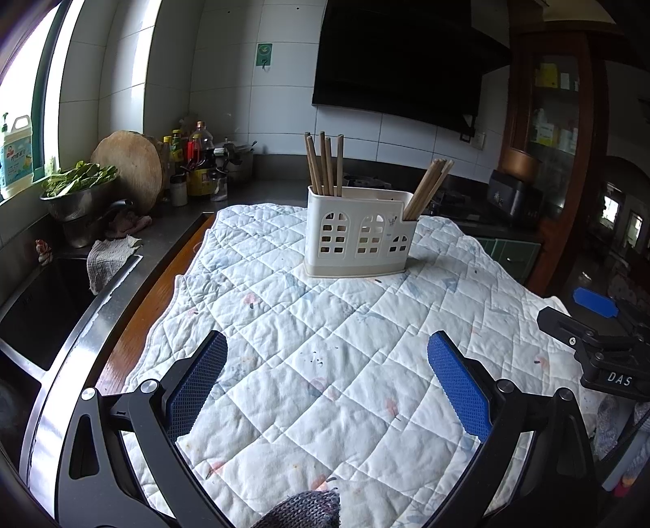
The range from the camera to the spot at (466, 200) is 41 in.
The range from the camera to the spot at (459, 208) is 40 in.
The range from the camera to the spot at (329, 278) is 17 in.
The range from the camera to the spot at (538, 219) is 38 in.
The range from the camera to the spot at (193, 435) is 7 in.
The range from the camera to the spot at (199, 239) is 21 in.
